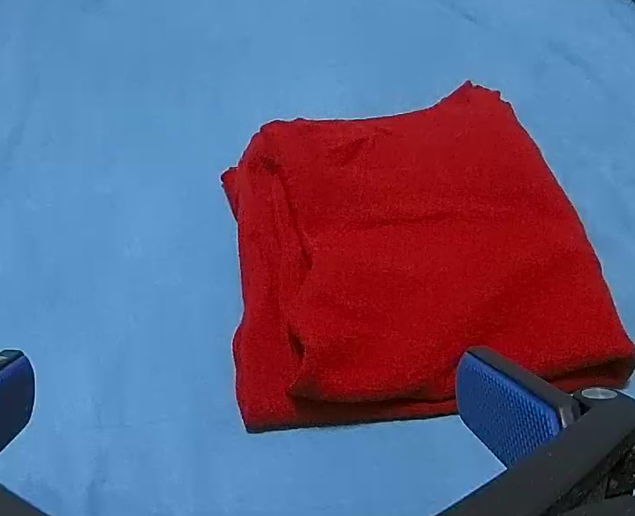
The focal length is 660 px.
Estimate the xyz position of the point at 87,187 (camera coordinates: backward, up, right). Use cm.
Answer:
(-45.7, 5.0, -16.9)

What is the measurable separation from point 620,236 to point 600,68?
0.289 metres

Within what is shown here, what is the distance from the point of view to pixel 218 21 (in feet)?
2.235

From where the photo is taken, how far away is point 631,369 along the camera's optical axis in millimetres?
308

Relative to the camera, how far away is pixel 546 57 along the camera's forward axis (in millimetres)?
643

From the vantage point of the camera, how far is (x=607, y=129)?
1.774ft

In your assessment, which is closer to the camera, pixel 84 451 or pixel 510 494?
pixel 510 494

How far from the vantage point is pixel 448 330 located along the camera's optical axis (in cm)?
29.2

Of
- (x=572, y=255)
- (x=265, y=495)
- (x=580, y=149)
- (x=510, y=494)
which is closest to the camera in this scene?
(x=510, y=494)

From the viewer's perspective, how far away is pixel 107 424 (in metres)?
0.301

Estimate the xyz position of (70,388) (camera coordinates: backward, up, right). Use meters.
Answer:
(-0.318, -0.070, -0.127)

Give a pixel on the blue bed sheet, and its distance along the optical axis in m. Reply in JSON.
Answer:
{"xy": [76, 88], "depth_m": 0.562}

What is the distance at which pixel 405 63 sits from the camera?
622 mm

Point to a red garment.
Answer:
(420, 256)

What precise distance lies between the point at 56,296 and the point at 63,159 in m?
0.156

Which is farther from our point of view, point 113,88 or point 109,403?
point 113,88

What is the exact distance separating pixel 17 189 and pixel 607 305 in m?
0.411

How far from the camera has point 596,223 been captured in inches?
16.88

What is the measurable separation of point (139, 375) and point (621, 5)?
750mm
